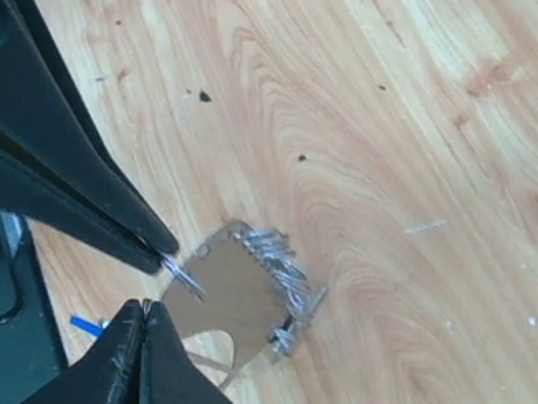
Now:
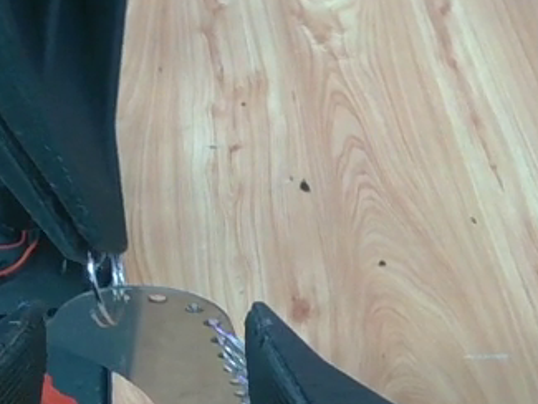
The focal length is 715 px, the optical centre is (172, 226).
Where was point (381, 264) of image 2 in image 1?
[301, 158]
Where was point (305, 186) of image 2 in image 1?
[204, 96]
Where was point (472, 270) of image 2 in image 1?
[392, 141]
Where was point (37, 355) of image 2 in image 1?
on the gripper
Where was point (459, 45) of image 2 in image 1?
out of view
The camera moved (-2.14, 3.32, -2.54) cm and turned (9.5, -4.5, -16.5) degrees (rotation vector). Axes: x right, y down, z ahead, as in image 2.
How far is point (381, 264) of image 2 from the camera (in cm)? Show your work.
In image 1: (301, 158)
Lens distortion: small
Without the rotation = (301, 158) rotated by (-9.5, 4.5, 16.5) degrees = (357, 324)
Parallax in y = 324 − 264 = 60 px
Pixels from centre = 324 − 226 = 98 px
Depth = (focal length × move down − pixels from centre × move ahead) ÷ parallax = (715 × 3.32 − 98 × (-2.54)) ÷ 60 = (2373.8 − (-248.92)) ÷ 60 = 2622.72 ÷ 60 = 43.7 cm
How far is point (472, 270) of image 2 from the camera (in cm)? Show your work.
In image 1: (392, 141)
Lens distortion: small
Without the rotation = (392, 141) rotated by (-9.5, 4.5, 16.5) degrees = (453, 334)
Parallax in y = 334 − 270 = 64 px
Pixels from centre = 334 − 226 = 108 px
Depth = (focal length × move down − pixels from centre × move ahead) ÷ parallax = (715 × 3.32 − 108 × (-2.54)) ÷ 64 = (2373.8 − (-274.32)) ÷ 64 = 2648.12 ÷ 64 = 41.4 cm
